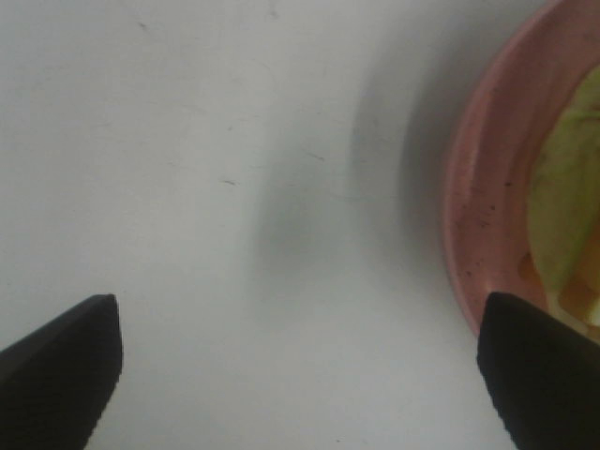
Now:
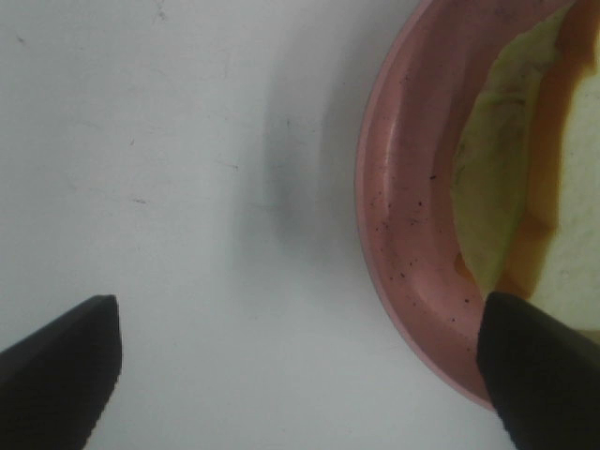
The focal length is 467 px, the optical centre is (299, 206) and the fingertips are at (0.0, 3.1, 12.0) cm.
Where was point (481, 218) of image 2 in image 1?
[554, 225]
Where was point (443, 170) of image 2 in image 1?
[519, 178]
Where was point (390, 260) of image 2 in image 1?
[459, 258]
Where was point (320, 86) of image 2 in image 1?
[409, 91]
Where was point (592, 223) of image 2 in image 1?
out of view
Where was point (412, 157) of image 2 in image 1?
[491, 164]
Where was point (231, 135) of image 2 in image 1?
[321, 129]
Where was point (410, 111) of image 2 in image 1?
[494, 120]
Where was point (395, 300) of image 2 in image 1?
[466, 294]
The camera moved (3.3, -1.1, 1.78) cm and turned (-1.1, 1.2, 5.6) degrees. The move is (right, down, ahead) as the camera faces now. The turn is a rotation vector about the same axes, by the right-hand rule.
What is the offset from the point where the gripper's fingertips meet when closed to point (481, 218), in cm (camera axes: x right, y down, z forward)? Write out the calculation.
Match in image 1: (554, 225)
Lens distortion: small
Corrected for the turn = (554, 225) rotated by (1.1, -1.2, -5.6) degrees = (542, 192)
Shift in x = 542 - 481 = 61 px
Pixels from centre = 542 - 299 = 243 px
Depth = (focal length * move right - pixels from centre * move ahead) / shift = (467 * 3.3 - 243 * 1.78) / 61 = (1541.1 - 432.54) / 61 = 1108.56 / 61 = 18.2 cm
Right of the camera = (x - centre x) * depth / focal length = (481 - 299) * 18.2 / 467 = 7.1 cm
Down from the camera = (y - centre y) * depth / focal length = (218 - 206) * 18.2 / 467 = 0.5 cm
From the fingertips = (right, down, depth) - fingertips = (7.1, 0.5, 18.2) - (0.0, 3.1, 12.0) = (7.1, -2.6, 6.2) cm
Is that point where the fingertips would close? no
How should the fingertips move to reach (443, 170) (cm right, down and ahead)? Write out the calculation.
Match in image 1: (519, 178)
Lens distortion: small
Corrected for the turn = (519, 178) rotated by (1.1, -1.2, -5.6) degrees = (503, 149)
Shift in x = 503 - 443 = 60 px
Pixels from centre = 503 - 299 = 204 px
Depth = (focal length * move right - pixels from centre * move ahead) / shift = (467 * 3.3 - 204 * 1.78) / 60 = (1541.1 - 363.12) / 60 = 1177.98 / 60 = 19.6 cm
Right of the camera = (x - centre x) * depth / focal length = (443 - 299) * 19.6 / 467 = 6.0 cm
Down from the camera = (y - centre y) * depth / focal length = (170 - 206) * 19.6 / 467 = -1.5 cm
From the fingertips = (right, down, depth) - fingertips = (6.0, -1.5, 19.6) - (0.0, 3.1, 12.0) = (6.0, -4.6, 7.6) cm
Is that point where the fingertips would close? no
